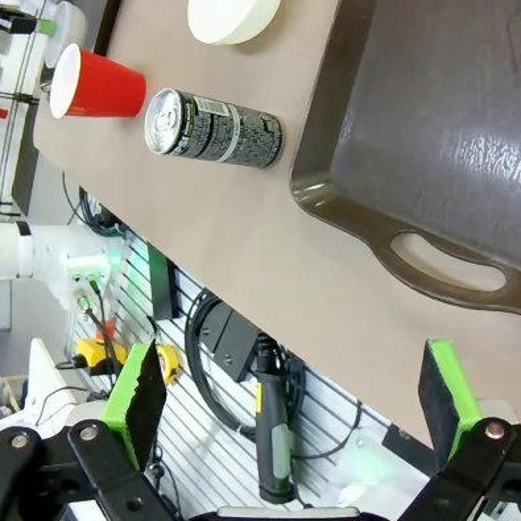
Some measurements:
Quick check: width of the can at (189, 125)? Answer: Looks like 1.9 in.
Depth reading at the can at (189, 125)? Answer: It's 13.8 in away.
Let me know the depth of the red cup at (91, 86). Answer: I'd estimate 21.5 in.
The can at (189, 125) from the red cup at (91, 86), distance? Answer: About 10.7 in.
